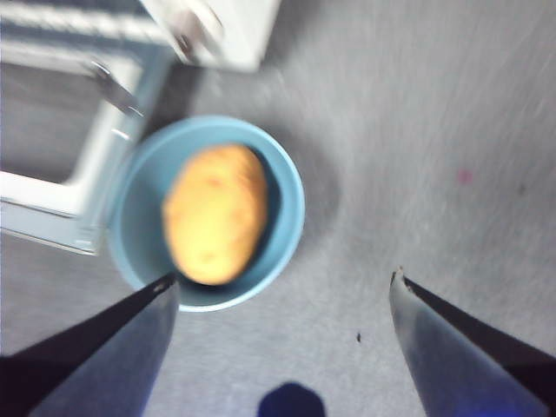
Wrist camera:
Question: Distance of the spot at pixel [258, 264] from the lens?
[a] 28 cm
[b] 13 cm
Answer: [a]

Question: Distance of the spot at pixel [143, 64] from the lens?
[a] 29 cm
[b] 44 cm
Answer: [a]

Question: Distance of the spot at pixel [248, 368] from the lens?
[a] 41 cm
[b] 27 cm
Answer: [b]

Question: Distance of the spot at pixel [361, 148] from the lens?
[a] 48 cm
[b] 29 cm
Answer: [b]

